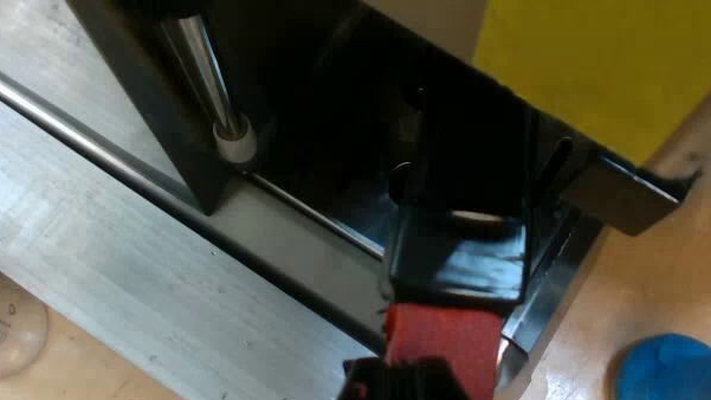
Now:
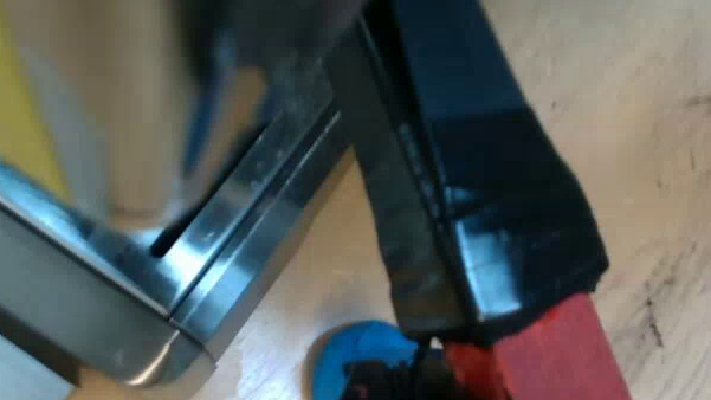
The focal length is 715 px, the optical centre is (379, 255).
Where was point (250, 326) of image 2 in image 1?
[551, 345]
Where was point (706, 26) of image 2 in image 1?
out of view
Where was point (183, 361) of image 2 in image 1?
[512, 371]
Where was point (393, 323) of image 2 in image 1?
[688, 335]
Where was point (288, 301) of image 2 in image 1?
[582, 321]
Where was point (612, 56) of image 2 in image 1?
out of view
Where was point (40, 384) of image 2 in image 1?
hidden
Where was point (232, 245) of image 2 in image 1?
[542, 268]
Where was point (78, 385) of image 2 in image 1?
out of view
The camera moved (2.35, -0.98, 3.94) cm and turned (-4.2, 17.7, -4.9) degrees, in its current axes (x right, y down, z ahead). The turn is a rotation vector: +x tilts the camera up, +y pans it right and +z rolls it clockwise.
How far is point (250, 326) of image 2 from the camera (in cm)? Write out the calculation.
Match in image 1: (551, 345)
Lens distortion: small
Without the rotation = (551, 345) rotated by (4.2, -17.7, 4.9) degrees = (321, 295)
Parallax in x = 321 - 250 = 71 px
Pixels from centre = 321 - 379 = -58 px
Depth = (focal length · move right - pixels from centre · move ahead) / parallax = (715 · 2.35 - (-58) · 3.94) / 71 = (1680.25 - (-228.52)) / 71 = 1908.77 / 71 = 26.9 cm
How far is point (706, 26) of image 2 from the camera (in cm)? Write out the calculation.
Match in image 1: out of view, so can't triangulate
Estimated depth ≈ 39.4 cm
